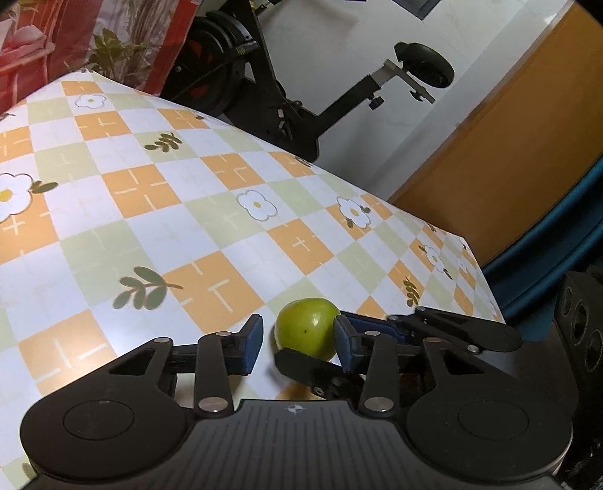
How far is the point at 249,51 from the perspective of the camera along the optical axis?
78.6cm

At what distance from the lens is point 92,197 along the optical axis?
174 millimetres

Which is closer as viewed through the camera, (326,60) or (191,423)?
(191,423)

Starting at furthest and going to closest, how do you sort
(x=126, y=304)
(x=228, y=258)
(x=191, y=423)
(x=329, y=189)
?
1. (x=329, y=189)
2. (x=228, y=258)
3. (x=126, y=304)
4. (x=191, y=423)

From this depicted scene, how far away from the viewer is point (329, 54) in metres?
0.96

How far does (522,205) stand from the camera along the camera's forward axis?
52.7 centimetres

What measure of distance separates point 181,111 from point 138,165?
0.14 meters

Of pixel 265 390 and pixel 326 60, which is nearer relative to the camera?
pixel 265 390

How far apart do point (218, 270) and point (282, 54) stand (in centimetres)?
119.2

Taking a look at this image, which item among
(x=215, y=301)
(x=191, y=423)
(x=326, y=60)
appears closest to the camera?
(x=191, y=423)

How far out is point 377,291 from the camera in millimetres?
297

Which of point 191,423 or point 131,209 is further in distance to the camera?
point 131,209

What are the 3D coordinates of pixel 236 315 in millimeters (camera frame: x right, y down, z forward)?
(-42, 42, 191)

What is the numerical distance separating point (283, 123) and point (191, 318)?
90.8 cm

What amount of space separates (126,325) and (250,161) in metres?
0.24

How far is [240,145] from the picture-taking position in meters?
0.33

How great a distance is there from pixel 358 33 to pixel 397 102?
34.1cm

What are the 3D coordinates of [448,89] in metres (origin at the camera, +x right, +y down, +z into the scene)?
(0.634, -0.693, 0.906)

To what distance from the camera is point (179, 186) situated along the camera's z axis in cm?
23.4

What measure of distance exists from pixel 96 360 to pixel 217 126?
1.024ft

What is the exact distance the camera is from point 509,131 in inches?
17.71

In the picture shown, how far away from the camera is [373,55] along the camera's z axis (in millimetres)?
910

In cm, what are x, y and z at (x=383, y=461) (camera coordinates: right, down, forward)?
(1.7, 4.0, 4.1)
